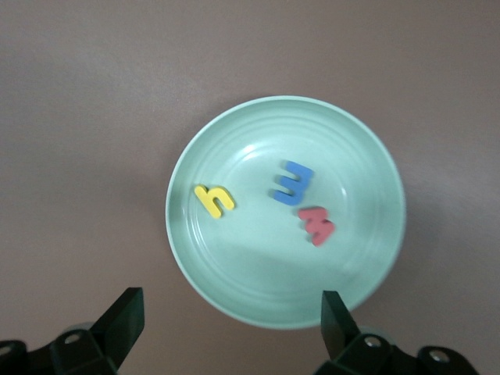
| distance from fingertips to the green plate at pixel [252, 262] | 119 mm |
